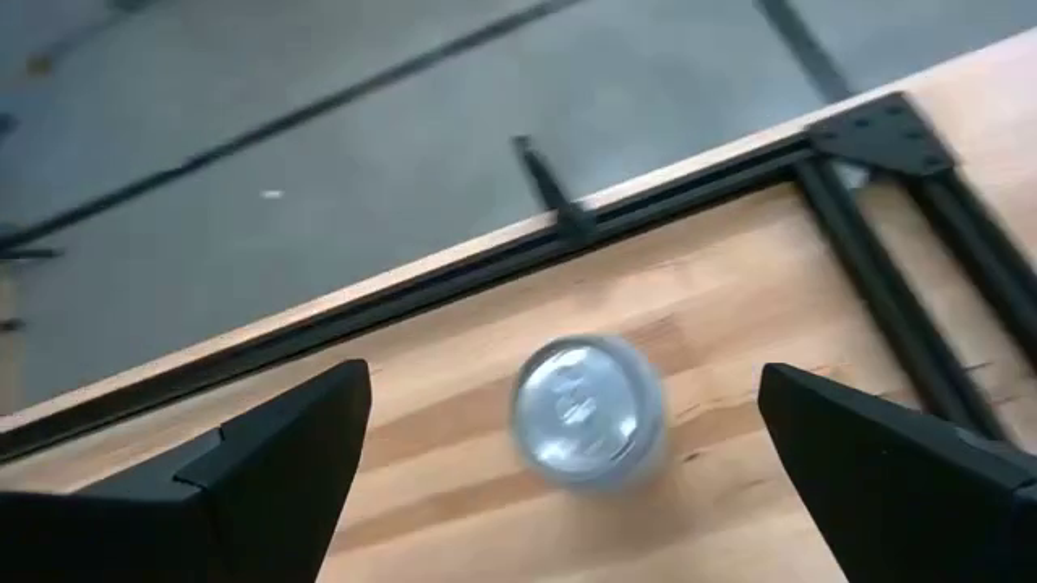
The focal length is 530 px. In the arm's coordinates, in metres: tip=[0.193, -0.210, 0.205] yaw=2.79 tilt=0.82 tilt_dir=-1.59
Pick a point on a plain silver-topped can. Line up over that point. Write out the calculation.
Plain silver-topped can: pixel (588, 418)
Where the gripper would land: (645, 439)
Gap right in the picture ≈ -0.020 m
Gap up in the picture ≈ 0.008 m
Picture right, in the arm's axes = (cos(yaw), sin(yaw)) = (cos(2.79), sin(2.79)) = (-0.939, 0.344)
Picture up, in the arm's axes = (-sin(yaw), cos(yaw)) = (-0.344, -0.939)
Move = gap right * picture right + gap up * picture up = -0.020 * (-0.939, 0.344) + 0.008 * (-0.344, -0.939) = (0.016, -0.014) m
Target = tip + move = (0.193, -0.210) + (0.016, -0.014) = (0.209, -0.224) m
Distance to move = sqrt(0.016^2 + (-0.014)^2) = 0.021 m
Lined up before the move (within 0.02 m)? 0.021 >= 0.02, so no
